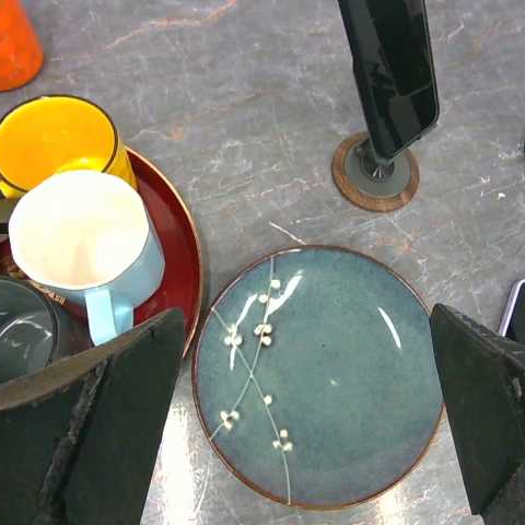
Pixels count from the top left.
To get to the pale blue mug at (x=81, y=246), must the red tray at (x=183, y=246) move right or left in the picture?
left
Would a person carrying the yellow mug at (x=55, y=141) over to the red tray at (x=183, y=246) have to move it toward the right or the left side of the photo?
right
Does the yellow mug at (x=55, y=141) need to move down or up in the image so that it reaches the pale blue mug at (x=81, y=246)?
down
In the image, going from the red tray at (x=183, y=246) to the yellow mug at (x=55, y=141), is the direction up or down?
up
